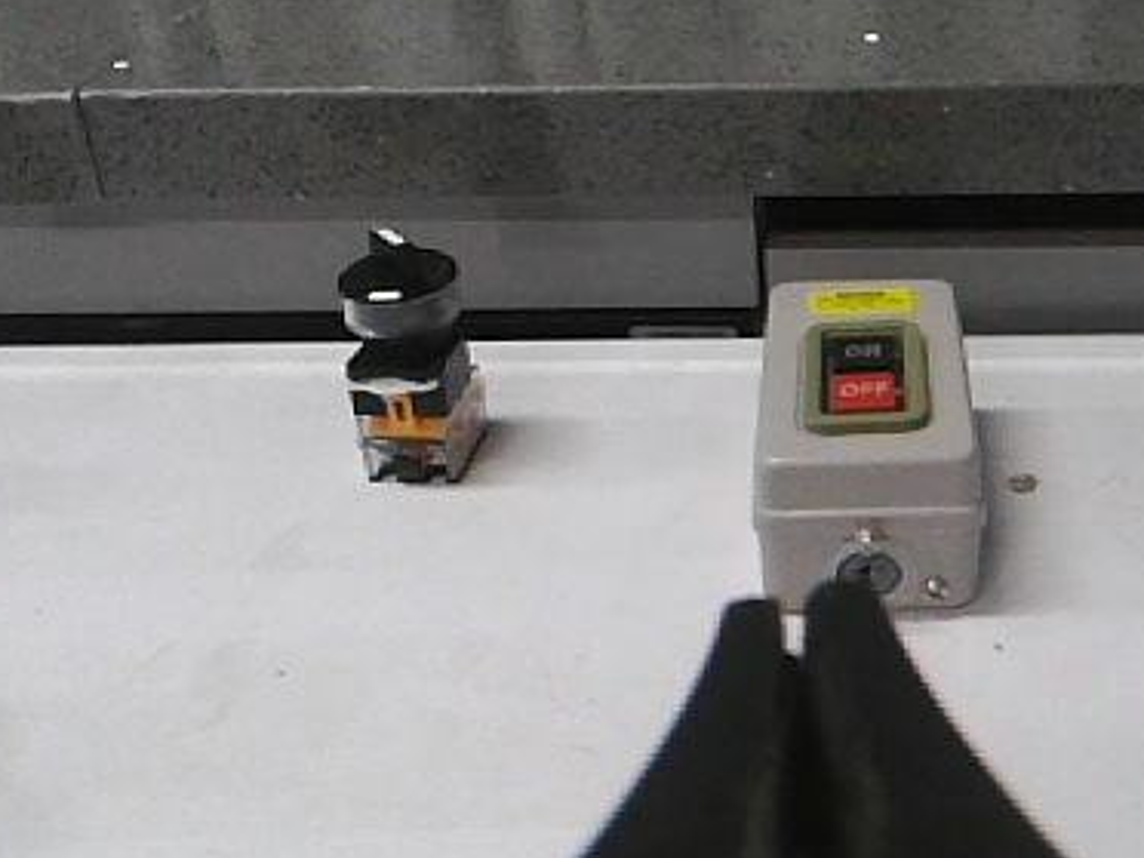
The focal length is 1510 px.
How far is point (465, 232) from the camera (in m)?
0.531
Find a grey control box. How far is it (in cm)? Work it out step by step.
Pixel: (868, 450)
Opposite edges: (758, 444), (976, 444)
Apparent size = 976 - 758 = 218 px
True size ~ 5.5 cm
Distance from the camera = focal length * true size / apparent size = 1510 * 5.5 / 218 = 38.1 cm
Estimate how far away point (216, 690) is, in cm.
38.3
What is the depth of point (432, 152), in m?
0.504
